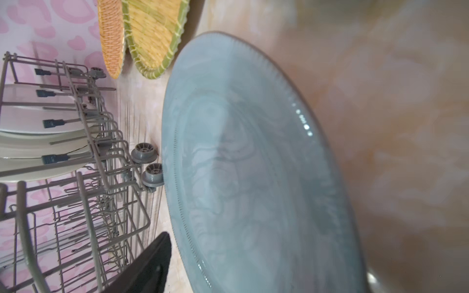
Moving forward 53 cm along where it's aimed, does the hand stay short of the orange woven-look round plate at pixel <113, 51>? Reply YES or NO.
NO
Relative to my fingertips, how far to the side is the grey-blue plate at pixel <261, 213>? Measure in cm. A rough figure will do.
My estimate is 2 cm to the right.
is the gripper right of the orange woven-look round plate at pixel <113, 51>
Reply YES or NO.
YES
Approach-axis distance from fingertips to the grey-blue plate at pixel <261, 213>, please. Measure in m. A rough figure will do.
Roughly 0.02 m ahead of the tips.
